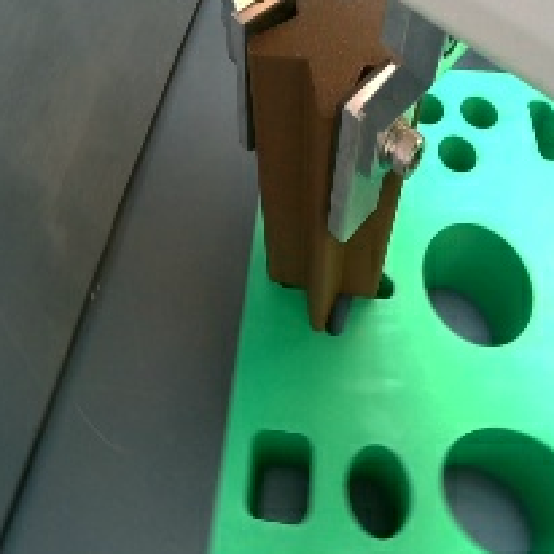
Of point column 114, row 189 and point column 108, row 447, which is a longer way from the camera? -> point column 114, row 189
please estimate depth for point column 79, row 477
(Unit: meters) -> 0.225
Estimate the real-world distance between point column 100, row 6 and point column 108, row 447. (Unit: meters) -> 0.233
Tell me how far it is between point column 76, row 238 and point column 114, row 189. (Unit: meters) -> 0.039
